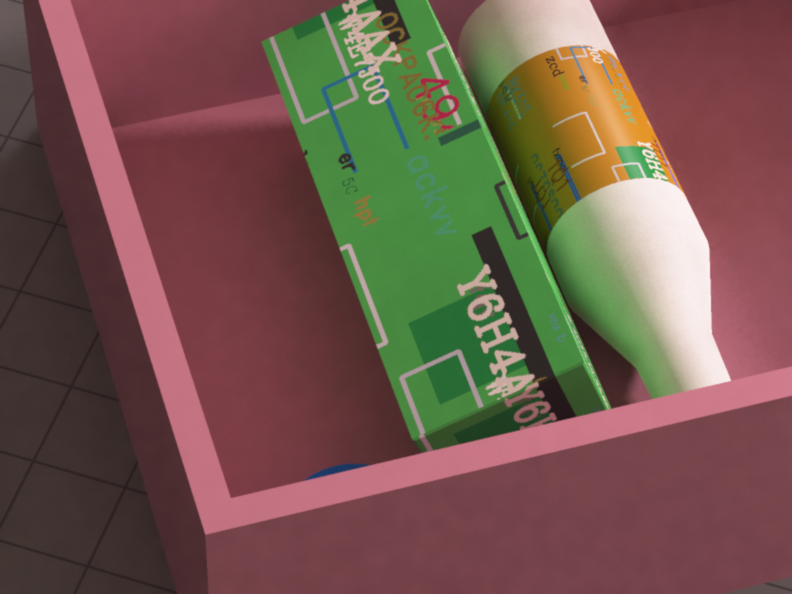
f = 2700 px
the surface at (668, 416)-the surface at (226, 351) closer to camera	The surface at (668, 416).
the box at (430, 226) range from camera	1007 mm.
distance from the bottle at (596, 185) to the box at (430, 226)	82 mm.
viewer distance to the surface at (183, 512)	924 mm.
the bottle at (596, 185) distance from viewpoint	1054 mm.
spatial distance the surface at (226, 351) to the surface at (502, 10)	185 mm.
